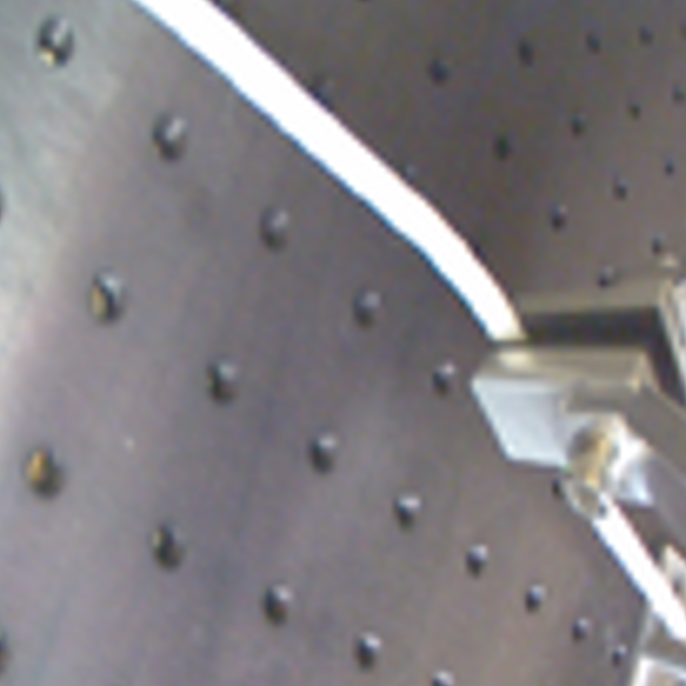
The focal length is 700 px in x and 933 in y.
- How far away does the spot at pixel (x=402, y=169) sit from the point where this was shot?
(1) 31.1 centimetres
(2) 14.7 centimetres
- (2) 14.7 centimetres
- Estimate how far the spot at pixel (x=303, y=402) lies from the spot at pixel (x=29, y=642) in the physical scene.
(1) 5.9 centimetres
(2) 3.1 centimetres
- (1) 5.9 centimetres
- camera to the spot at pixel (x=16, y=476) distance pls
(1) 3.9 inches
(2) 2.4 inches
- (1) 3.9 inches
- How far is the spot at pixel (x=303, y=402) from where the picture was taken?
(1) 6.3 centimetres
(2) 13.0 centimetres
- (2) 13.0 centimetres
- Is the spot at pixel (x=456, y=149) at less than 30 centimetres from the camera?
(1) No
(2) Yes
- (2) Yes
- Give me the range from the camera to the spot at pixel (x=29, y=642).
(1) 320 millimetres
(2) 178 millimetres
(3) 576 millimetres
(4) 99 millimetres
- (4) 99 millimetres
